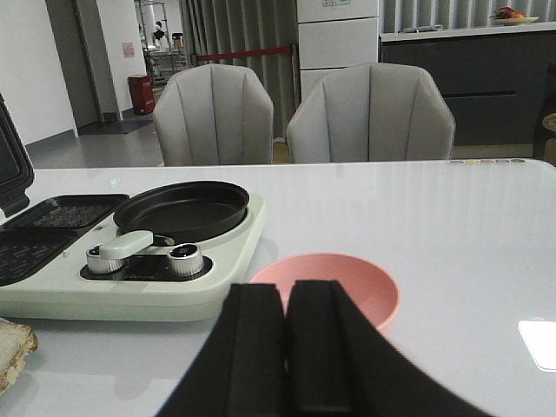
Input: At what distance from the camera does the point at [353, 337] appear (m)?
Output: 0.086m
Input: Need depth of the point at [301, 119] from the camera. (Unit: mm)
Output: 1293mm
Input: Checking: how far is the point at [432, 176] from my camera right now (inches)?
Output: 30.8in
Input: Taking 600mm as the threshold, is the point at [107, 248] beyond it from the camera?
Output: nope
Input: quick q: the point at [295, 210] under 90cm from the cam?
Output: yep
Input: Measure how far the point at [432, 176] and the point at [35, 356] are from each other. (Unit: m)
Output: 0.663m
